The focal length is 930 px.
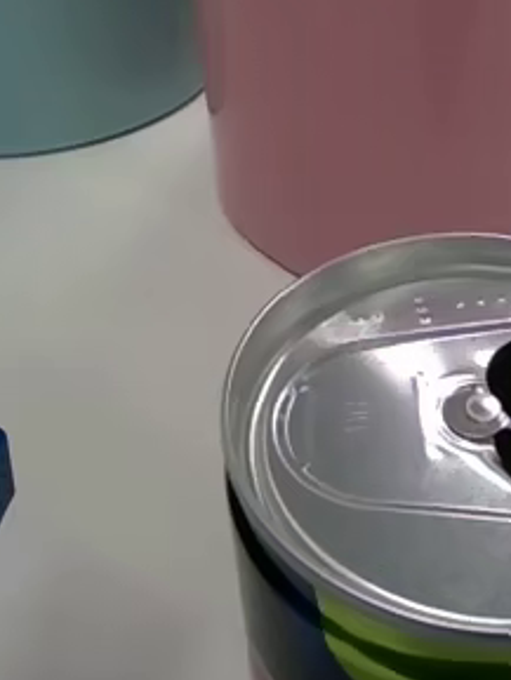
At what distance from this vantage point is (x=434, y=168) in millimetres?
223

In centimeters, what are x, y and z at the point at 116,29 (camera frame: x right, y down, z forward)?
(-4.8, -10.6, 31.1)

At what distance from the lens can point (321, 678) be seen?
0.09m

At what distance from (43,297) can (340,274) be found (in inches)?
7.04

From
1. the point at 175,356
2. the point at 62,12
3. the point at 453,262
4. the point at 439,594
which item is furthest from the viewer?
the point at 62,12

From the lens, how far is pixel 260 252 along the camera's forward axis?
280 millimetres

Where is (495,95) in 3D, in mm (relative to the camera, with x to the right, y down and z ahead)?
(56, -57, 206)

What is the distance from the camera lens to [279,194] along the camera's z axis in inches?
10.07

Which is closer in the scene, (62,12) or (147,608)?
(147,608)

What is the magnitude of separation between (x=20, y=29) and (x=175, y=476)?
163mm

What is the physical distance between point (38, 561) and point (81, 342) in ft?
0.22

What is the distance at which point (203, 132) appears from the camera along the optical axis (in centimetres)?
33.6

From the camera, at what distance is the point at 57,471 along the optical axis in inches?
8.85

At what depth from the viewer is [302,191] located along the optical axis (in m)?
0.25

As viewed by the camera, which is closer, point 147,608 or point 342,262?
point 342,262

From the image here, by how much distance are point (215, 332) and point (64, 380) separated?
0.133ft

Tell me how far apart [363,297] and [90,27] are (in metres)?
0.23

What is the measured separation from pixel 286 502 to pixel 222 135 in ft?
0.65

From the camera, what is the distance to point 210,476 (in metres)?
0.22

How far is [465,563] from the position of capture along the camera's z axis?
0.08 m

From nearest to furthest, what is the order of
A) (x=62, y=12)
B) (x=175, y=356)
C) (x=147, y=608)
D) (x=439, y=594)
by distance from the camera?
(x=439, y=594) < (x=147, y=608) < (x=175, y=356) < (x=62, y=12)

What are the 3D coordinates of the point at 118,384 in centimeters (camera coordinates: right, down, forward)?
(-3.4, 1.0, 24.4)

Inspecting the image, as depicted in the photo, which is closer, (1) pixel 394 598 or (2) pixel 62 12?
(1) pixel 394 598
